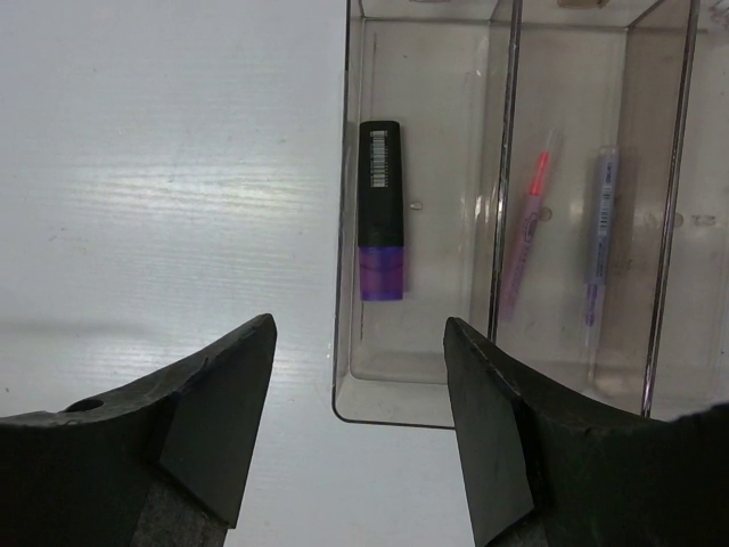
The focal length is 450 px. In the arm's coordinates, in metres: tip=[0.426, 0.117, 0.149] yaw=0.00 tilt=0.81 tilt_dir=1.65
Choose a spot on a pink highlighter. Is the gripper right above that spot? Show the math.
Pink highlighter: at (532, 202)
Going straight down, the gripper lands at: (383, 289)
Error right in the picture ≈ 0.088 m
Error up in the picture ≈ 0.052 m
Picture right, in the arm's axes = (cos(yaw), sin(yaw)) = (cos(0.00), sin(0.00)) = (1.000, 0.000)
Picture up, in the arm's axes = (-sin(yaw), cos(yaw)) = (0.000, 1.000)
Move = error right × picture right + error up × picture up = 0.088 × (1.000, 0.000) + 0.052 × (0.000, 1.000) = (0.088, 0.052) m
Goal = tip + move = (0.426, 0.117) + (0.088, 0.052) = (0.514, 0.169) m
Length of the move = √(0.088² + 0.052²) = 0.102 m
Lined up (within 0.02 m)? 0.102 ≥ 0.02, so no
